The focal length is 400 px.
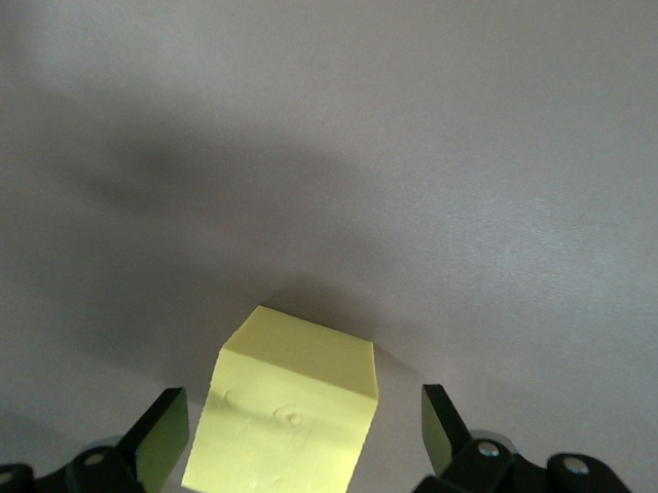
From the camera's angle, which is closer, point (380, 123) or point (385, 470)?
point (380, 123)

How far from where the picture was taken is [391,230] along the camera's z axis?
0.644 feet

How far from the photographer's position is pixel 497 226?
193mm

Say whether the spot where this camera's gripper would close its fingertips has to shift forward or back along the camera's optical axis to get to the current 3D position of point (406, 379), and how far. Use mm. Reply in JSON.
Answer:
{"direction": "forward", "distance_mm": 41}

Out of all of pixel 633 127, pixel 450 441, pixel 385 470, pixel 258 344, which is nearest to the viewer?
pixel 450 441

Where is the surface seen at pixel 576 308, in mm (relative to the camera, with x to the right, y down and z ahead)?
(121, 30, 195)

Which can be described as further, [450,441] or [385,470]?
[385,470]

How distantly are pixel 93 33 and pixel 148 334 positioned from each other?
154 mm

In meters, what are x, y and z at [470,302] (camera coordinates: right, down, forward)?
(0.069, 0.027, 0.198)

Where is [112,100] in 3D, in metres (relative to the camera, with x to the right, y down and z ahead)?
(-0.110, -0.074, 0.198)

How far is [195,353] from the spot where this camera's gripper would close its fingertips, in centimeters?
7.6

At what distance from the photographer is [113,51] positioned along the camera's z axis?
0.195 metres

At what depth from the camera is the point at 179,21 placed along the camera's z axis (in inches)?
7.52

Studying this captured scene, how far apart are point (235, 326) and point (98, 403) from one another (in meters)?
0.090

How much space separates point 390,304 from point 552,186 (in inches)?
3.79

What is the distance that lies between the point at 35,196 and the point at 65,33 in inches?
3.29

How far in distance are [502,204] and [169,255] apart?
0.168 m

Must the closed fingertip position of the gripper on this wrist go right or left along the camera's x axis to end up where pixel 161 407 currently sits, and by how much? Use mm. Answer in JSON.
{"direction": "left", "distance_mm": 46}

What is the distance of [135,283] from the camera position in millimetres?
207

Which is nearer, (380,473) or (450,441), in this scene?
(450,441)

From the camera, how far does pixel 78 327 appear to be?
211 mm

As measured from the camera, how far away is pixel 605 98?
0.183 meters

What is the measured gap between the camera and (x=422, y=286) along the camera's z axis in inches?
7.82

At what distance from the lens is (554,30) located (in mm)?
181

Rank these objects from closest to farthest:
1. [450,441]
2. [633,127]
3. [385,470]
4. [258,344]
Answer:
1. [450,441]
2. [258,344]
3. [633,127]
4. [385,470]

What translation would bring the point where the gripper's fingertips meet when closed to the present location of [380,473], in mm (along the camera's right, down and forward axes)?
(37, 62, 48)

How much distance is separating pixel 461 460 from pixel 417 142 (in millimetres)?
139
